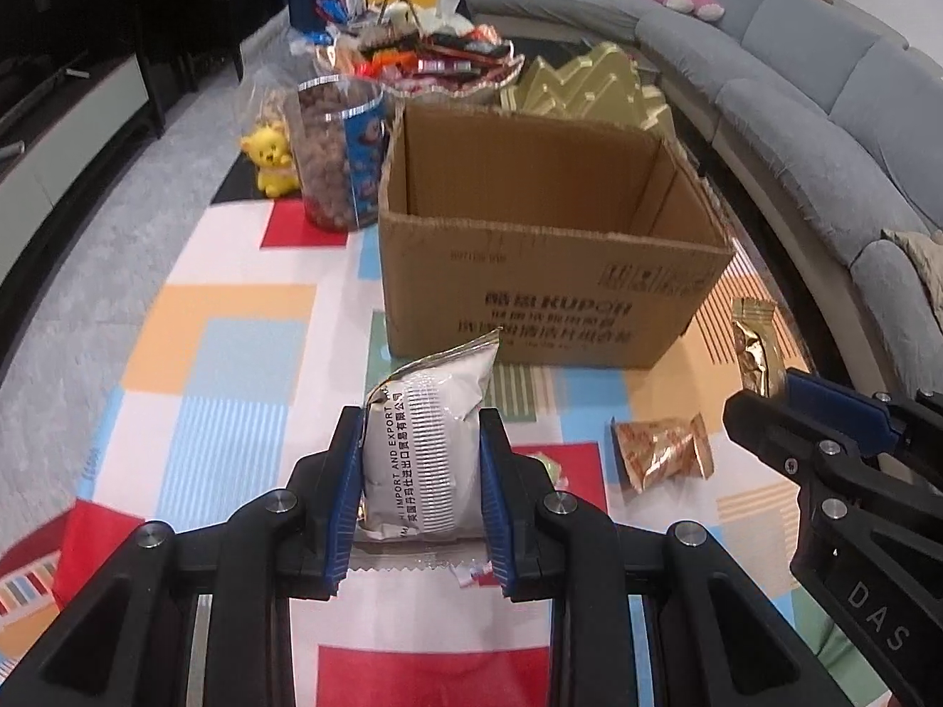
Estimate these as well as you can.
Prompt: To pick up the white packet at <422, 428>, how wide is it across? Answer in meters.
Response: 0.027

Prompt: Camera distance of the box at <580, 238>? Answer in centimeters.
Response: 23.3

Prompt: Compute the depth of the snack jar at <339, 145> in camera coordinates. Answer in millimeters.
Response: 376

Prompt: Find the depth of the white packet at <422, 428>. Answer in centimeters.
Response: 9.8

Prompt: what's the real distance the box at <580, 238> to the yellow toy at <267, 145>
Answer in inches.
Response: 14.9

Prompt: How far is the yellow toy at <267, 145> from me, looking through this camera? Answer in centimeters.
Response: 45.9

